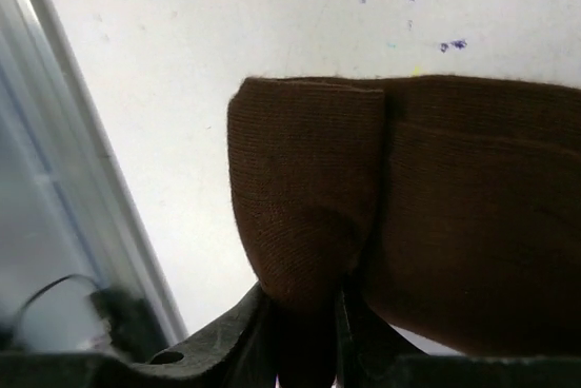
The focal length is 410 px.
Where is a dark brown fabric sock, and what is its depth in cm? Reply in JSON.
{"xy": [483, 205], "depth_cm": 10.7}
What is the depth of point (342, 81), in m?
0.120
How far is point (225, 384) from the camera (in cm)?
7.1
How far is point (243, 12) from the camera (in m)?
0.129
